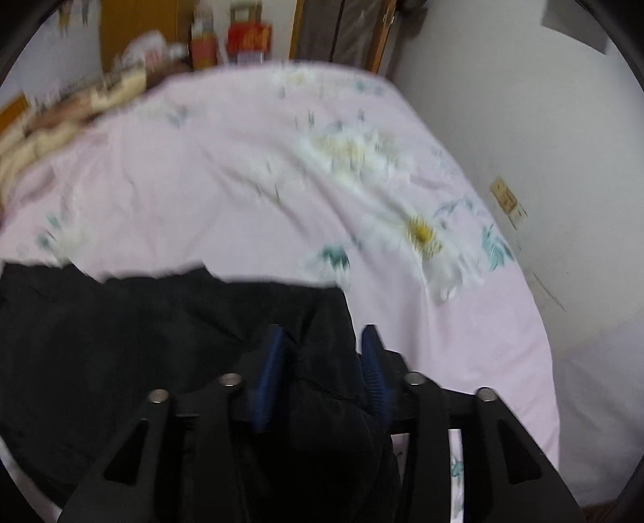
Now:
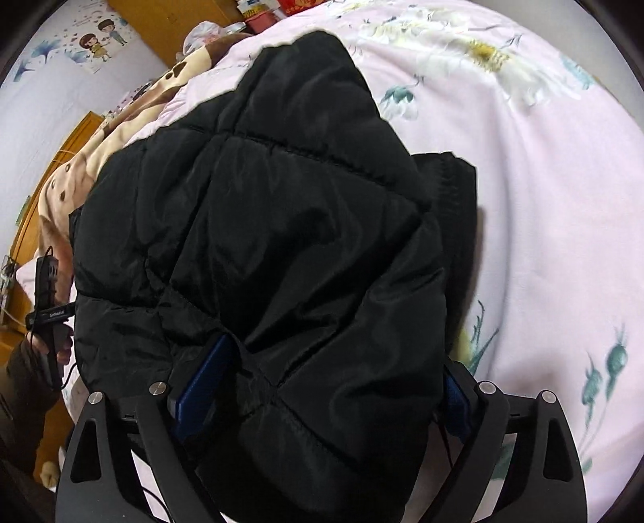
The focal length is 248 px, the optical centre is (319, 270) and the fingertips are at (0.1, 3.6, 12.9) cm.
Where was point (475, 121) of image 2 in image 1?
[395, 306]
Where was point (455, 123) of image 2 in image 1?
[378, 301]
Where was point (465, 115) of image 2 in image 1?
[388, 297]
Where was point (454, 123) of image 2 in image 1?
[377, 301]
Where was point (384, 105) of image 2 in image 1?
[321, 267]
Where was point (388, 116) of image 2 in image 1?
[323, 280]
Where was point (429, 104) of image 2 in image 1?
[359, 274]
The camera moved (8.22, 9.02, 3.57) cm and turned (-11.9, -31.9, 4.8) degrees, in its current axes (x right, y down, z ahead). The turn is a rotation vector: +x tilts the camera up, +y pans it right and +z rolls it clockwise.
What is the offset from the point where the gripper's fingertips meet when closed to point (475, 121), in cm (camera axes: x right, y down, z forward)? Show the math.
Match in image 1: (395, 306)
Lens distortion: too large to triangulate
Depth ~ 12.9 cm
Right of the camera ~ 11.3 cm
Down from the camera ~ -10.8 cm
From the fingertips = (right, down, depth) - fingertips = (11.3, -10.8, 12.9) - (0.1, 3.6, 12.9) = (11.2, -14.4, 0.0) cm
Would closing now pinch that exact spot? no
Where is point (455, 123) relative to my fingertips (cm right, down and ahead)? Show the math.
Match in image 1: (378, 301)
Lens distortion: too large to triangulate
Depth ~ 14.4 cm
Right of the camera ~ 10.4 cm
Down from the camera ~ -11.3 cm
From the fingertips = (right, down, depth) - fingertips = (10.4, -11.3, 14.4) - (0.1, 3.6, 12.9) = (10.3, -14.9, 1.5) cm
Would closing now pinch that exact spot? no
